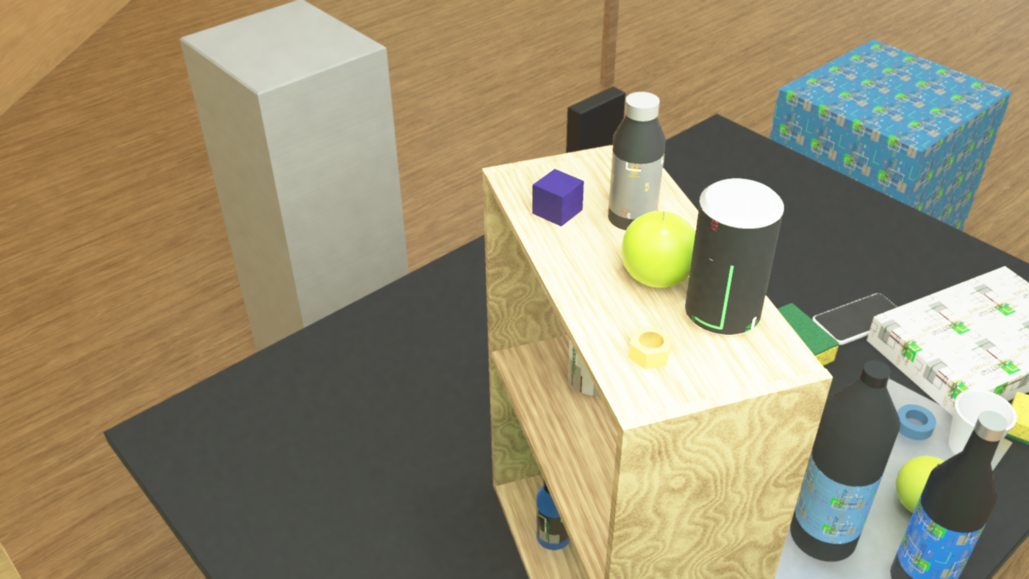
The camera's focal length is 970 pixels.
how far away is the block at column 558, row 197 from the camera in this shot
I need it in cm.
Answer: roughly 93.1 cm
Which of the bottle at column 846, row 466 and the nut at column 649, row 354 is at the greater distance from the camera?
Answer: the bottle
Is it the case that the spot at column 1019, row 26 is closer to the camera than the spot at column 425, row 495?
Answer: nope
Check which of the spot at column 520, row 347 and the spot at column 655, row 421 is farther from the camera.
Answer: the spot at column 520, row 347
Camera distance of the spot at column 611, row 459, in cm?
Answer: roughly 106.0 cm
Is the spot at column 59, row 333 at a shallower depth than the spot at column 814, row 331?
Answer: nope
I need the actual distance from the bottle at column 846, row 466 to the nut at column 649, row 354, not the on-screen one. I need it in cm.
Answer: roughly 49.0 cm
